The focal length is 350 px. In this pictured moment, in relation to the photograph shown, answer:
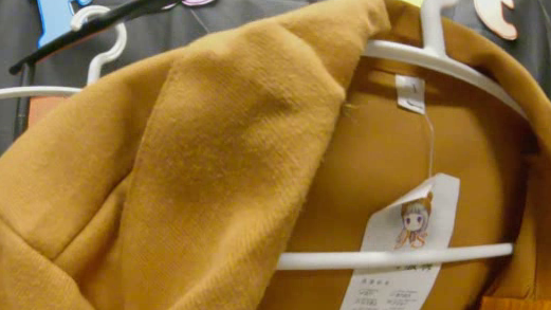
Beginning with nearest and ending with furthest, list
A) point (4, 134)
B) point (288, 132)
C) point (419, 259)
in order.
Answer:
point (288, 132), point (419, 259), point (4, 134)

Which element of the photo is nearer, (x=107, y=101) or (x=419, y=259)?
(x=107, y=101)

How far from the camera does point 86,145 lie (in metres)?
0.09

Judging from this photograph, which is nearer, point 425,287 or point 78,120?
point 78,120

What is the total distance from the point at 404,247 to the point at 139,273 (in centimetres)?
11.0

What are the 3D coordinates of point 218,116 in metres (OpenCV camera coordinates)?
(-0.015, -0.012, 0.092)

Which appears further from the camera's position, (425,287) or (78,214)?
(425,287)

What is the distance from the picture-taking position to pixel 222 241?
9.0 cm

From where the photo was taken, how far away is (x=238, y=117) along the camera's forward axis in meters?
0.09

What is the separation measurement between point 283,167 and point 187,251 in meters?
0.04

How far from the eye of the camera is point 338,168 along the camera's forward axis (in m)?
0.13

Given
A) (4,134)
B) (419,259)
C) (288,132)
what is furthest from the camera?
(4,134)

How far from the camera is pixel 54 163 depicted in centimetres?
9.0

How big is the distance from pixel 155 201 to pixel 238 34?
2.43 inches

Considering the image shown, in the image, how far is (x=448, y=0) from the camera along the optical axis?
133 mm

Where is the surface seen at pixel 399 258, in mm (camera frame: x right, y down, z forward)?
(56, 48, 136)

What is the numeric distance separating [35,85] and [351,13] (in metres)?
0.80

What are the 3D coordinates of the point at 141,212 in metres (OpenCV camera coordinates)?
(-0.040, 0.019, 0.095)

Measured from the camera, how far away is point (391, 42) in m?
0.12

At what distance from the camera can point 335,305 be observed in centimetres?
13.4

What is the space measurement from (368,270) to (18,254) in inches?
5.31

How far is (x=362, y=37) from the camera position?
10.6cm
